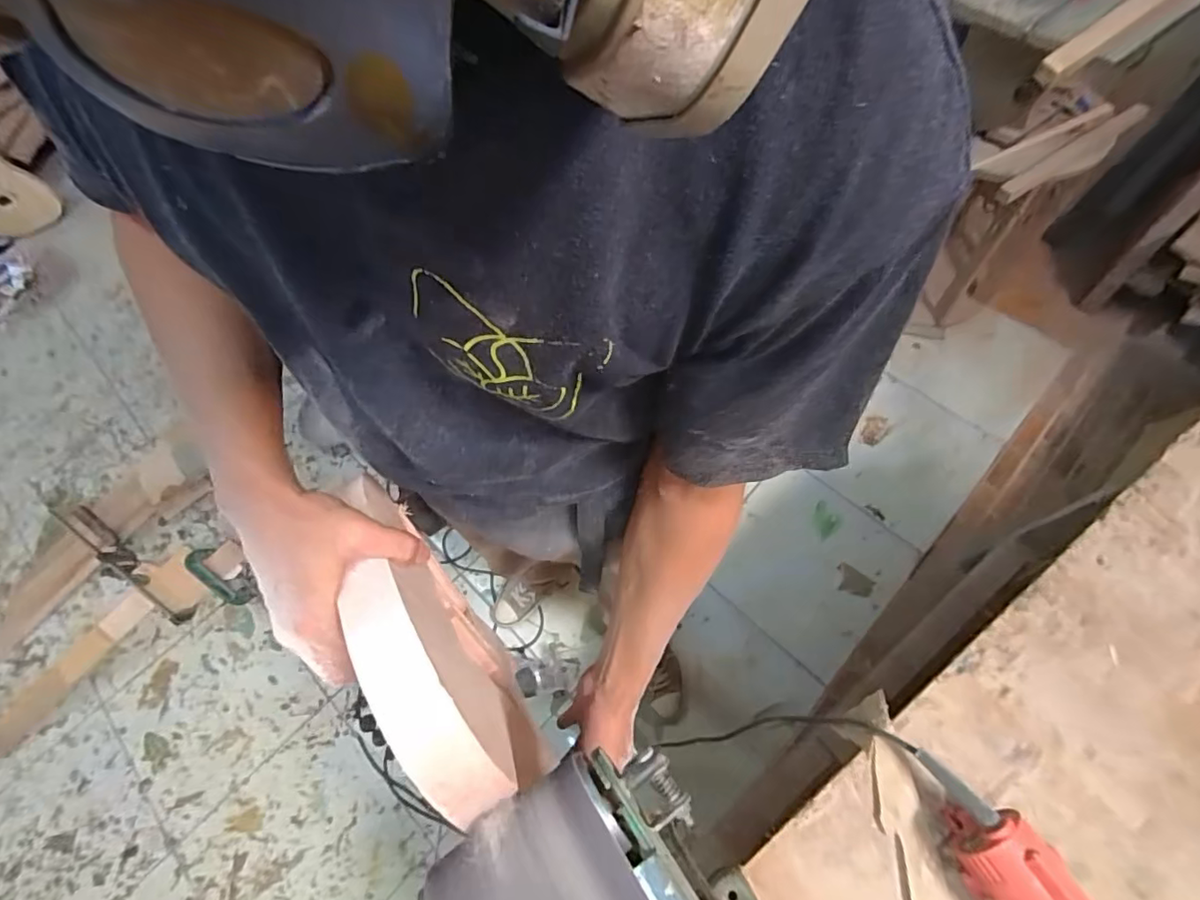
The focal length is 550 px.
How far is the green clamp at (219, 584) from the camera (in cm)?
133.2
